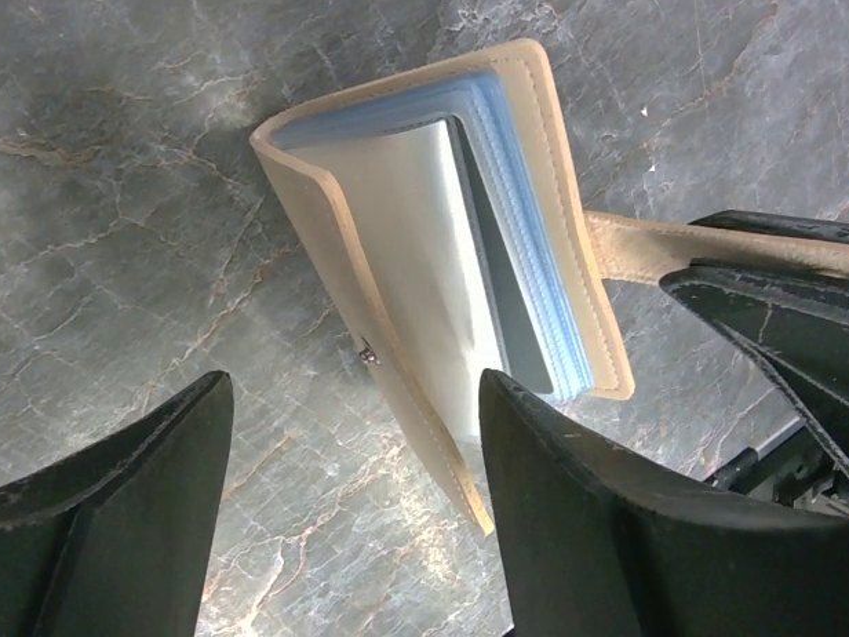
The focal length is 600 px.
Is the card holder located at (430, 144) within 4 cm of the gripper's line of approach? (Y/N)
N

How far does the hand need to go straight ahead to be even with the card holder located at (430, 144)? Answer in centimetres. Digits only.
2.6

